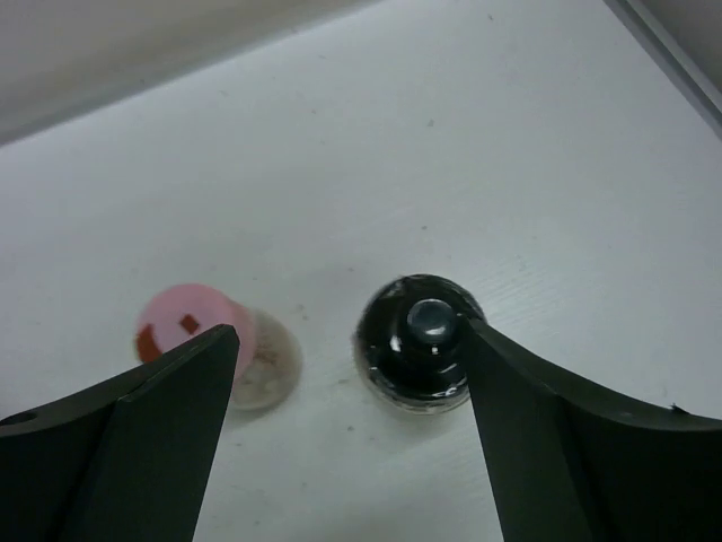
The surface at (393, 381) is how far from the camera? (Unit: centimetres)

18.1 centimetres.

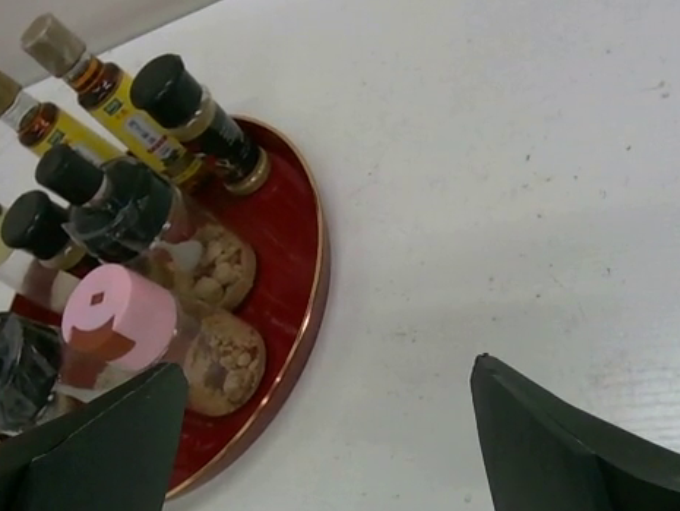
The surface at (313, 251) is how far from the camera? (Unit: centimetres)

37.0 centimetres.

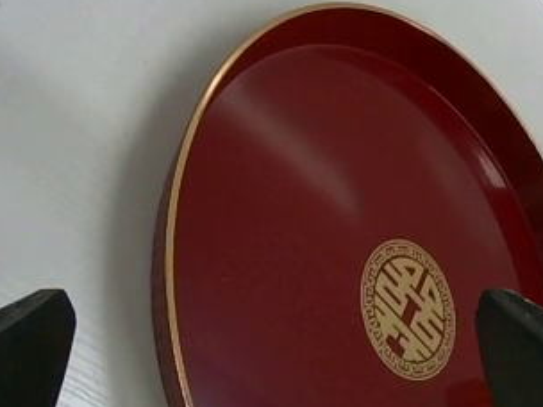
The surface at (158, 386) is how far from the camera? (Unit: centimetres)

25.0 centimetres.

